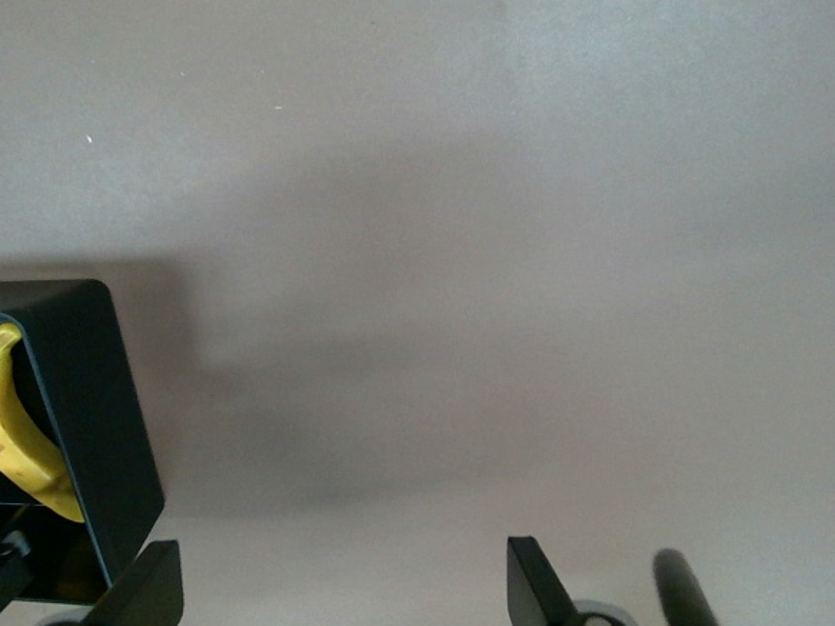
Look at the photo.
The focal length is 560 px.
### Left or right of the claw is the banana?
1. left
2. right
1

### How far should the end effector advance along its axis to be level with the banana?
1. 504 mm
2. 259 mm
2

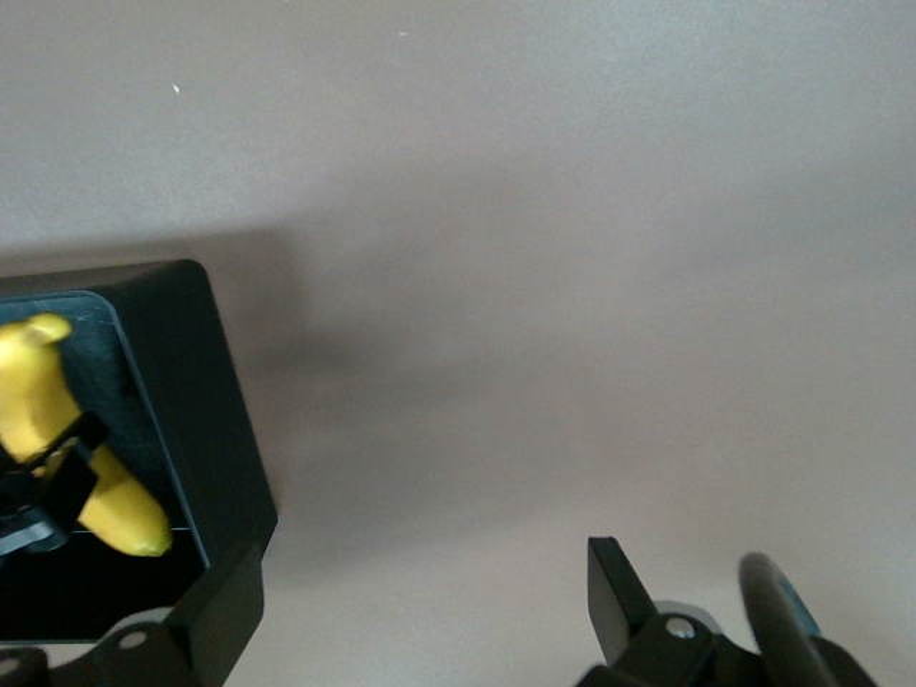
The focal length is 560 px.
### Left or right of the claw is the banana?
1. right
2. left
2

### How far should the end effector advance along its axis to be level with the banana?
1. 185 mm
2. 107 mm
1

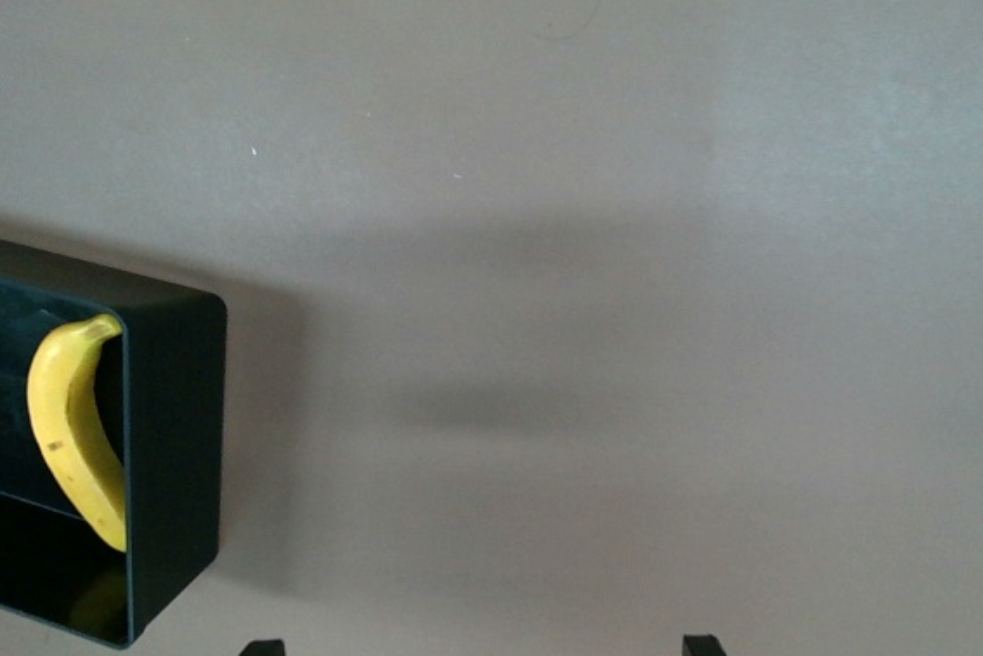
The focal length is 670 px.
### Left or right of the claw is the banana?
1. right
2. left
2

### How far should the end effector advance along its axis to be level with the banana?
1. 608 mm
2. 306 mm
2

